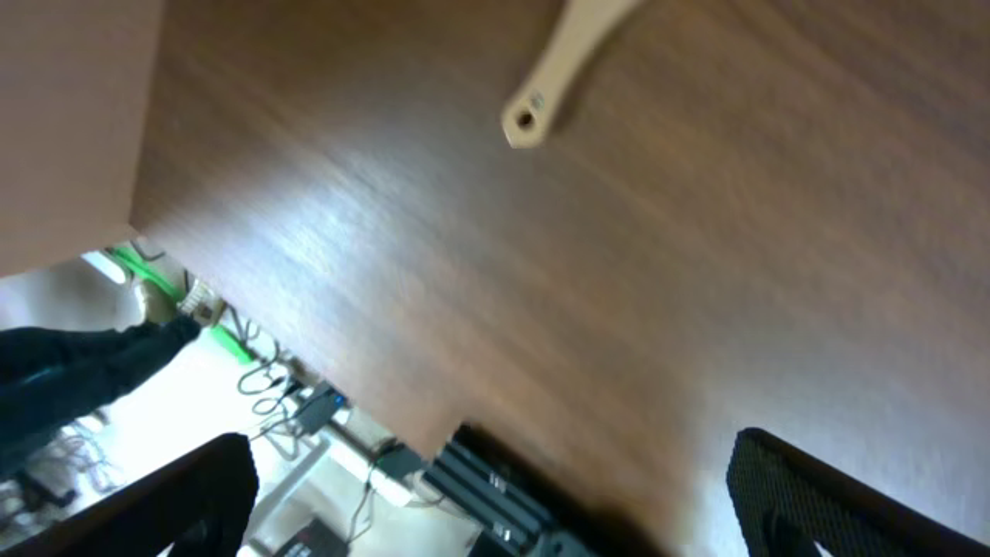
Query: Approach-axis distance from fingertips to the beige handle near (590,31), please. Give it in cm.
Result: 21.4
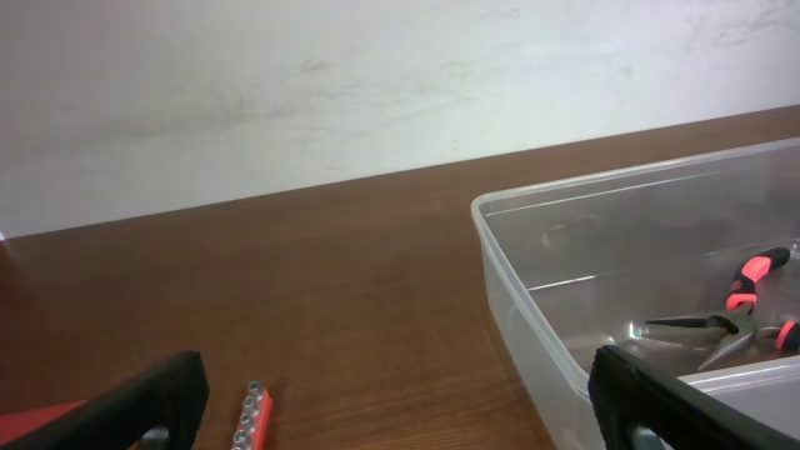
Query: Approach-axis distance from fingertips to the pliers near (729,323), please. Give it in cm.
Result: 15.4
